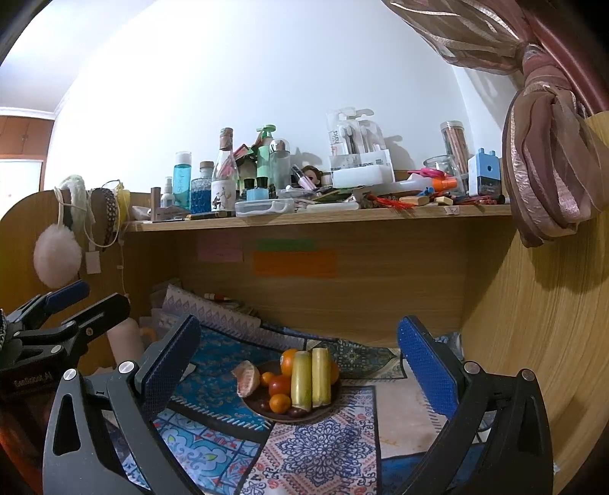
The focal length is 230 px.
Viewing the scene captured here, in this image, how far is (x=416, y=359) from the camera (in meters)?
0.085

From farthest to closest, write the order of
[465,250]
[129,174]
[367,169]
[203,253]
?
[129,174]
[203,253]
[465,250]
[367,169]

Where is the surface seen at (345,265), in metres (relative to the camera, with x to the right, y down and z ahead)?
(0.107, 0.029, 0.521)

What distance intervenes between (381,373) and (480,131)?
0.595m

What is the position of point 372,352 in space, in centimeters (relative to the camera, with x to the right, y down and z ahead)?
(17.4, 23.1, 49.2)

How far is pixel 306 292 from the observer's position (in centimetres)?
55.5

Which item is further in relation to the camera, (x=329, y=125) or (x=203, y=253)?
(x=203, y=253)

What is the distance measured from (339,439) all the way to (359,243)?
0.391 meters

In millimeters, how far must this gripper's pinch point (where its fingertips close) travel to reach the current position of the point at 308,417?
292

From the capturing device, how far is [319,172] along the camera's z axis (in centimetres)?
45.5

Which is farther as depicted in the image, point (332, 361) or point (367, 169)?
point (332, 361)

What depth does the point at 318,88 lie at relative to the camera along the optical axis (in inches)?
19.26

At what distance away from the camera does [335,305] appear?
0.540 metres

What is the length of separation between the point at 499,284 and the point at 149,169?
999mm

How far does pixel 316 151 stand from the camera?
51.8cm

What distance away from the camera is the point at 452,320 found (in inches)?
18.17

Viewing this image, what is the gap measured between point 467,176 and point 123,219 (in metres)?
0.700

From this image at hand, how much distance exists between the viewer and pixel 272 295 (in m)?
0.580

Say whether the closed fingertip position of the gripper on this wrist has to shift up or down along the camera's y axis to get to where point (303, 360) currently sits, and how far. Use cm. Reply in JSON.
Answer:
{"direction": "down", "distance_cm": 15.9}

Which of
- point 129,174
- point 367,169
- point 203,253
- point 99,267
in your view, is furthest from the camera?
point 129,174

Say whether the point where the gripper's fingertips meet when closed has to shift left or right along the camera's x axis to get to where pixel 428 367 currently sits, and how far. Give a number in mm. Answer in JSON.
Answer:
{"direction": "right", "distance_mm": 51}

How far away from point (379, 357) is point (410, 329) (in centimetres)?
47.0

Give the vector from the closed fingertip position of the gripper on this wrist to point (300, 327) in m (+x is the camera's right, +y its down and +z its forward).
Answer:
(0.005, 0.152, 0.442)

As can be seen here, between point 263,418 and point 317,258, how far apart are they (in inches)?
14.04

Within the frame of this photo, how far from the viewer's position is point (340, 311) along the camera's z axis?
538 mm

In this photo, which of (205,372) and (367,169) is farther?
(205,372)

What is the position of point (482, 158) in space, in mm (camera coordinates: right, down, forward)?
(300, -152, 274)
